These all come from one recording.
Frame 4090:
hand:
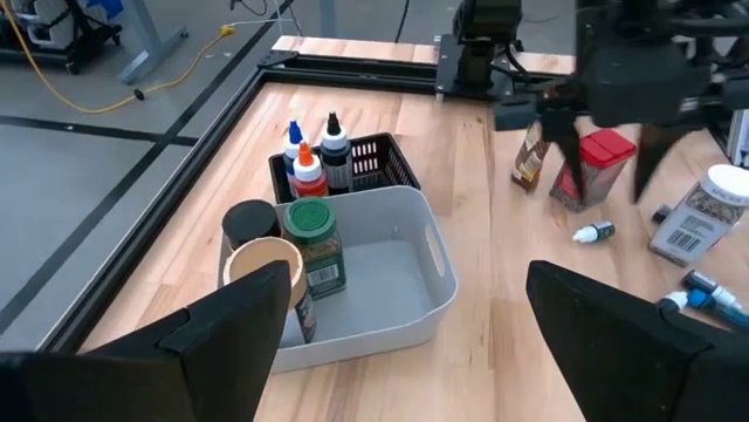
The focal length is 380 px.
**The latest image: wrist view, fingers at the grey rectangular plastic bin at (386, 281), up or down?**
Down.

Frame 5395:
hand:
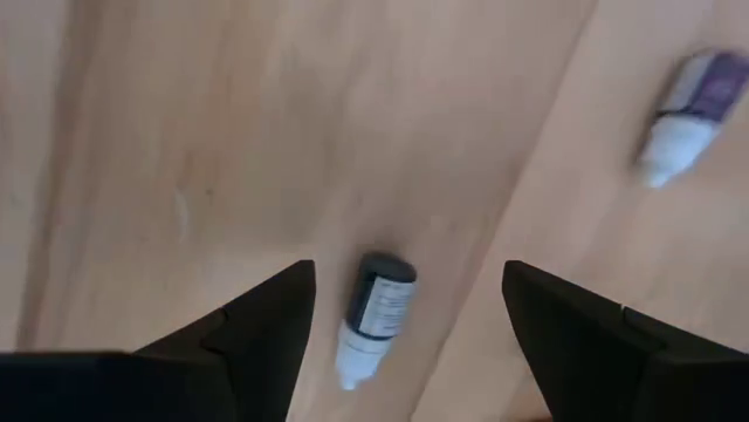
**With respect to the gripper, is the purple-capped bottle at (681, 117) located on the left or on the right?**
Right.

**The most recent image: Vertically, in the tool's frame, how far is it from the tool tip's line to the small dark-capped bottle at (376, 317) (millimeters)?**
19 mm down.

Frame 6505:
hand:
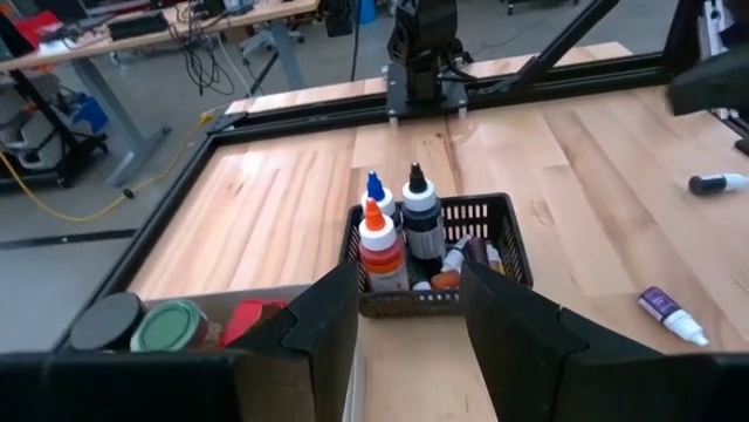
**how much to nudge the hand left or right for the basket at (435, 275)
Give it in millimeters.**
40 mm to the right.

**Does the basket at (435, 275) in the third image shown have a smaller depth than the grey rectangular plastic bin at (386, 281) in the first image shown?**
Yes.

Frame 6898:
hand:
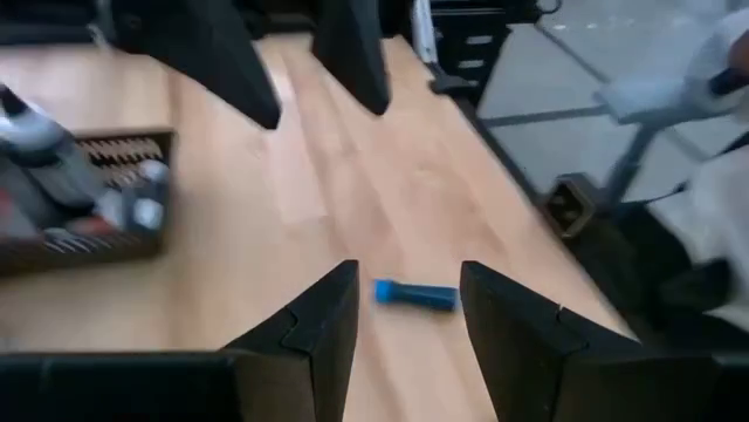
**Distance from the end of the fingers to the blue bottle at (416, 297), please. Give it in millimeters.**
186 mm.

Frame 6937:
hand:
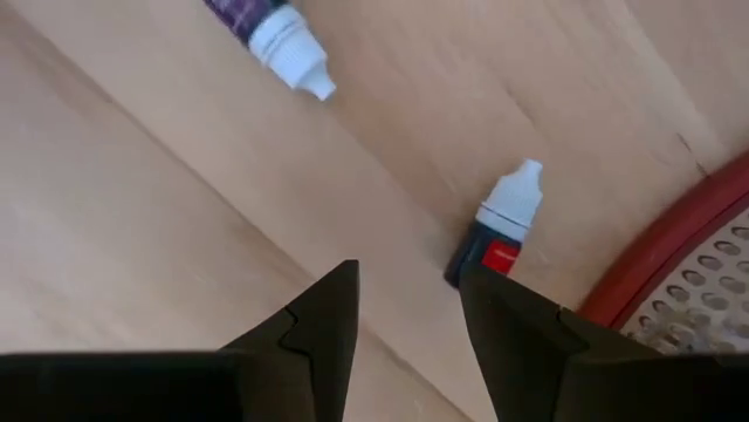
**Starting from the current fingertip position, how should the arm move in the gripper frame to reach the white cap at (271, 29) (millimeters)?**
41 mm to the left, 69 mm up, 24 mm forward.

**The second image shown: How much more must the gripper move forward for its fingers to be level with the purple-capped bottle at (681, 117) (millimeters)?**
41 mm.

